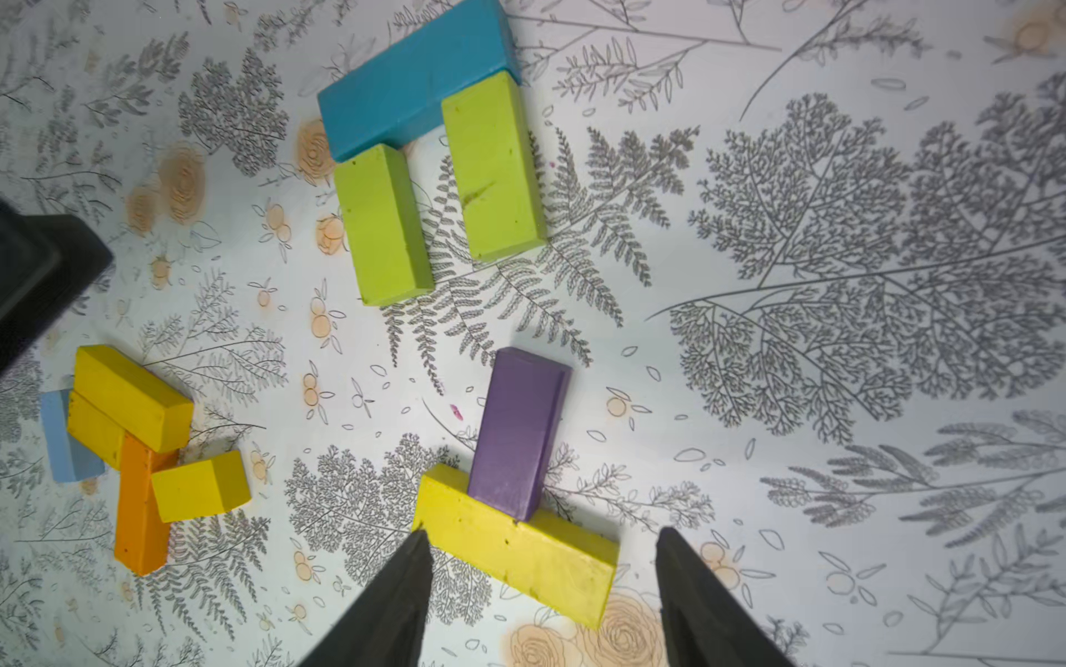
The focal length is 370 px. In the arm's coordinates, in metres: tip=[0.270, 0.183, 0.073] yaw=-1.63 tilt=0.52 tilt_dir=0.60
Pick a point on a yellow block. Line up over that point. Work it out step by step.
Yellow block: at (518, 548)
Where the gripper would land: (590, 458)
Offset right in the image ≈ -0.026 m
Offset up in the image ≈ -0.036 m
Image right, in the arm's axes = (cos(yaw), sin(yaw)) = (cos(-1.63), sin(-1.63)) = (-0.059, -0.998)
Image up, in the arm's axes = (-sin(yaw), cos(yaw)) = (0.998, -0.059)
Move = offset right × image right + offset up × image up = -0.026 × (-0.059, -0.998) + (-0.036) × (0.998, -0.059) = (-0.034, 0.028) m
New position = tip + move = (0.270, 0.183) + (-0.034, 0.028) = (0.236, 0.211) m
Length of the move = √((-0.034)² + 0.028²) = 0.044 m
Lined up already (within 0.02 m)? 0.044 ≥ 0.02, so no
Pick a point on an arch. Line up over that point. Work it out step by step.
Arch: at (415, 75)
Where the gripper would land: (590, 458)
Offset right in the image ≈ -0.071 m
Offset up in the image ≈ 0.144 m
Image right, in the arm's axes = (cos(yaw), sin(yaw)) = (cos(-1.63), sin(-1.63)) = (-0.059, -0.998)
Image up, in the arm's axes = (-sin(yaw), cos(yaw)) = (0.998, -0.059)
Move = offset right × image right + offset up × image up = -0.071 × (-0.059, -0.998) + 0.144 × (0.998, -0.059) = (0.148, 0.062) m
New position = tip + move = (0.270, 0.183) + (0.148, 0.062) = (0.418, 0.245) m
Length of the move = √(0.148² + 0.062²) = 0.160 m
Lined up already (within 0.02 m)? 0.160 ≥ 0.02, so no
